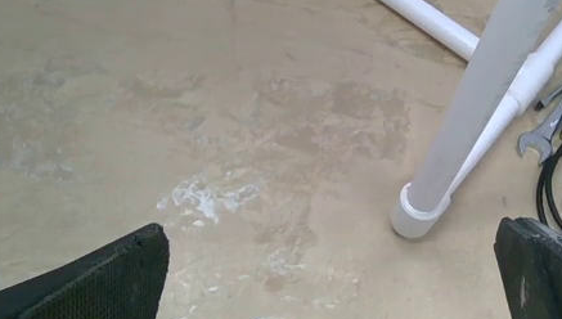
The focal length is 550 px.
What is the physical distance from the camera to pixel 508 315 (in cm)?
41.0

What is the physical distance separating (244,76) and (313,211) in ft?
0.48

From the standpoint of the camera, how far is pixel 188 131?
1.576ft

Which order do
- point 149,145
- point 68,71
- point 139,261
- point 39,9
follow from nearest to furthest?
point 139,261 < point 149,145 < point 68,71 < point 39,9

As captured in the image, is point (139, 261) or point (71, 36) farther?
point (71, 36)

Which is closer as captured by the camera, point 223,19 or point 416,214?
point 416,214

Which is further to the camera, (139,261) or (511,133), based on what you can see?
(511,133)

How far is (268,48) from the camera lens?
531mm

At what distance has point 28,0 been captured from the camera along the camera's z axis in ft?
1.78

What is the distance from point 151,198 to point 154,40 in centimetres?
16.1

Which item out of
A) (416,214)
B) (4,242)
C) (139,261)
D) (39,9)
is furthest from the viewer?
(39,9)

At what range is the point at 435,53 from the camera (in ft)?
1.77

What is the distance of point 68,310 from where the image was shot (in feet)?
0.35

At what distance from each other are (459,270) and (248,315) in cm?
16.6

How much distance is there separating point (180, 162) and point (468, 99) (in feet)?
0.84

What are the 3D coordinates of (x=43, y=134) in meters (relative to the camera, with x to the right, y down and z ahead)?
(-0.185, -0.021, 0.472)

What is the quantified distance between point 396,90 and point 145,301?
1.349 feet

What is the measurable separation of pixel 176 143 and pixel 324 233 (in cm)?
14.3

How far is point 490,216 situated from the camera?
1.483 ft

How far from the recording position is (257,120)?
0.49 m

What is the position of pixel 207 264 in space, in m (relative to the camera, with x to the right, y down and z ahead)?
(-0.052, 0.077, 0.423)

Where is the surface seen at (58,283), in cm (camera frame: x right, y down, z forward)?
(-3.9, 2.2, 10.8)

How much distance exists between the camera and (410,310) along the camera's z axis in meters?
0.41
